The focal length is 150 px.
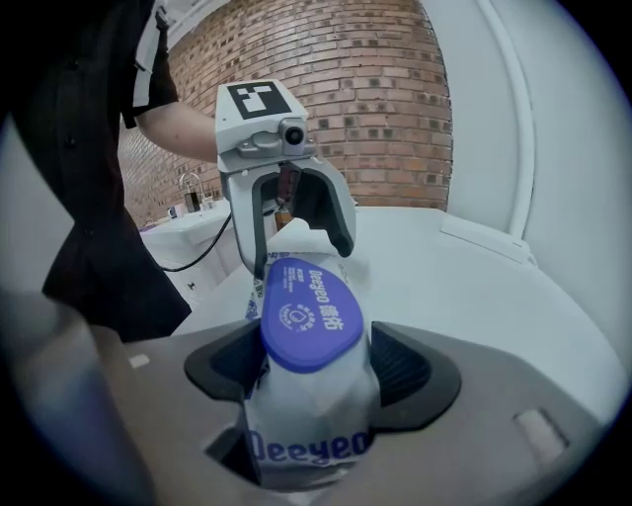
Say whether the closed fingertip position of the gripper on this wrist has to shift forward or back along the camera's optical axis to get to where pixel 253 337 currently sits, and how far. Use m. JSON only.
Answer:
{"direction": "back", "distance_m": 0.035}

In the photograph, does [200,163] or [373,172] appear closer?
[373,172]

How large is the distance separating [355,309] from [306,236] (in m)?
0.249

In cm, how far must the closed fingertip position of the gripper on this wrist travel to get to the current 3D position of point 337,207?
10.0

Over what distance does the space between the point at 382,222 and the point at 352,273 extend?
0.861 feet

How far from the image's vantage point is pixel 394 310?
0.140m

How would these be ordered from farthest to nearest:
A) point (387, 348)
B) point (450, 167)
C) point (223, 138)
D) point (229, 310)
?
point (450, 167)
point (229, 310)
point (223, 138)
point (387, 348)

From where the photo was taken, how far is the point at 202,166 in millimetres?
747

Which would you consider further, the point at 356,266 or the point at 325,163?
the point at 356,266

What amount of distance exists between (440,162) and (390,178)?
0.807ft

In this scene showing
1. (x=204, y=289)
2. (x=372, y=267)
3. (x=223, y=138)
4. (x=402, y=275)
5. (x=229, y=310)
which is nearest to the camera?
(x=223, y=138)

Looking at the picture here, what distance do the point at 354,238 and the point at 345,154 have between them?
59.8 centimetres

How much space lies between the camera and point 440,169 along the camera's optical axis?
505mm

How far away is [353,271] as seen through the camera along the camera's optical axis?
0.208 meters

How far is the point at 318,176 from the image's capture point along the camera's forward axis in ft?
0.477

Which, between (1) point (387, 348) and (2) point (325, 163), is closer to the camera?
(1) point (387, 348)

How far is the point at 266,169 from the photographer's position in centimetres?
12.6

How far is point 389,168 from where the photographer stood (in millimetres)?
566

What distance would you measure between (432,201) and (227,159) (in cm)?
76.5

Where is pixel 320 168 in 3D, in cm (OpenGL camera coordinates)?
(-0.1, 8.4, -15.0)

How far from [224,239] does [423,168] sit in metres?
0.821

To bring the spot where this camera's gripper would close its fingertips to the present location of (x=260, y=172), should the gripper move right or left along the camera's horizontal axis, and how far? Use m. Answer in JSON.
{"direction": "left", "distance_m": 0.049}

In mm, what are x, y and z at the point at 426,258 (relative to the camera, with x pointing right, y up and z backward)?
(179, -21, -223)

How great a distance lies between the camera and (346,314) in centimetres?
10.0

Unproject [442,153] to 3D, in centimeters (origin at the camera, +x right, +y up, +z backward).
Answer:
(52.7, 40.1, -47.3)

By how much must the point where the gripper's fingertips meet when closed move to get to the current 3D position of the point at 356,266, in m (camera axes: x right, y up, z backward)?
(0.061, 0.023, -0.112)

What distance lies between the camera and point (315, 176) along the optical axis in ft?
0.478
